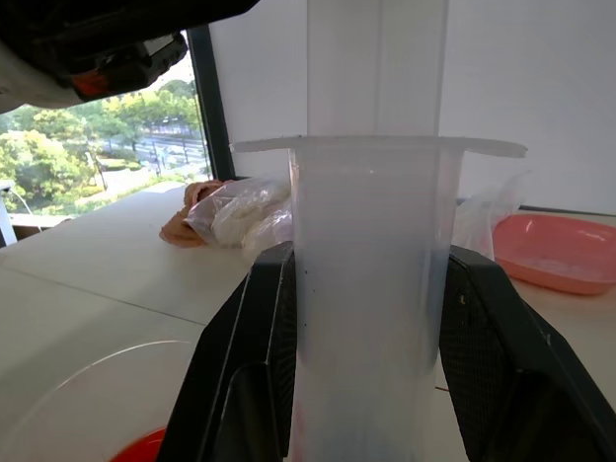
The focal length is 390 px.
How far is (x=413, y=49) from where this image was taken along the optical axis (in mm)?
77

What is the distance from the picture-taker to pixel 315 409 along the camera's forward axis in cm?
9.2

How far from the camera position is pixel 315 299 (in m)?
0.09

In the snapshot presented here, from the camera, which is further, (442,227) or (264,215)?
(264,215)

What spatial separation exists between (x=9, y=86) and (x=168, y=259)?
1.359ft

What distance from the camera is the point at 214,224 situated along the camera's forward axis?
478 millimetres

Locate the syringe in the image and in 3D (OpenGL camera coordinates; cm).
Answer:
[371,293], at (1.4, -1.3, -8.4)

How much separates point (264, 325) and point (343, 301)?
0.083 ft

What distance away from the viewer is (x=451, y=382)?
0.08 meters

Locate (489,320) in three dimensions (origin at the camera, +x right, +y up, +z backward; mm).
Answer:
(30, -15, -64)

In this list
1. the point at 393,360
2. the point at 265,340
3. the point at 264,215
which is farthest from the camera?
the point at 264,215

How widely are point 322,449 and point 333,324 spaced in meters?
0.03

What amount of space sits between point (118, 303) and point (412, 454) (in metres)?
0.41

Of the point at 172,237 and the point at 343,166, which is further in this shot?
the point at 172,237

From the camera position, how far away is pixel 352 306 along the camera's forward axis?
0.09 metres

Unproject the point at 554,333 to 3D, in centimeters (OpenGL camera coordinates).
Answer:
(3.9, -1.6, -6.2)

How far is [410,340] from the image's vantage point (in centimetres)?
8.5

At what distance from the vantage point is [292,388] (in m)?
0.08
